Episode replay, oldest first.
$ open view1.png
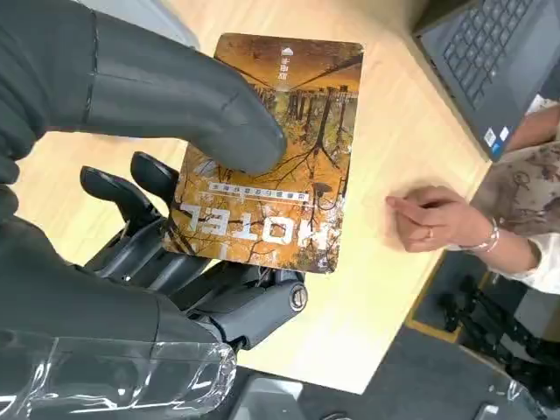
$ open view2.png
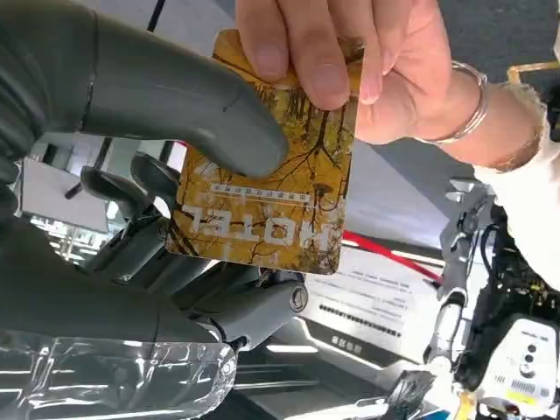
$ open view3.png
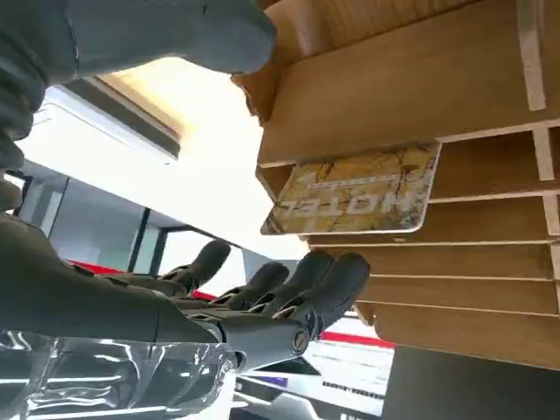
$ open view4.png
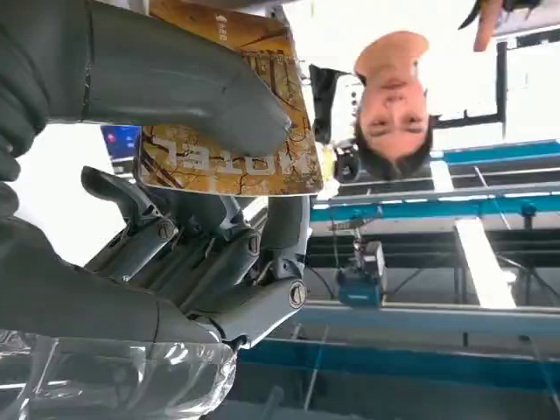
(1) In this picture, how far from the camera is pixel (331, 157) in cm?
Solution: 222cm
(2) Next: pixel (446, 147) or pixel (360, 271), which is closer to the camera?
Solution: pixel (360, 271)
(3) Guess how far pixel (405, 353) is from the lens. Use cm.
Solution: 260cm
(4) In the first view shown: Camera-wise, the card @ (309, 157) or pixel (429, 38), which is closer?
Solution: the card @ (309, 157)
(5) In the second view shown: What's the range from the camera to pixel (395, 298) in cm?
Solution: 720cm
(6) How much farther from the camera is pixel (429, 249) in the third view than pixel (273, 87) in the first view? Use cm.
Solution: 5cm
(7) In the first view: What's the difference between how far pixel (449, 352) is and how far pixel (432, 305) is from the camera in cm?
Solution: 32cm
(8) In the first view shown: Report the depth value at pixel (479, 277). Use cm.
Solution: 221cm
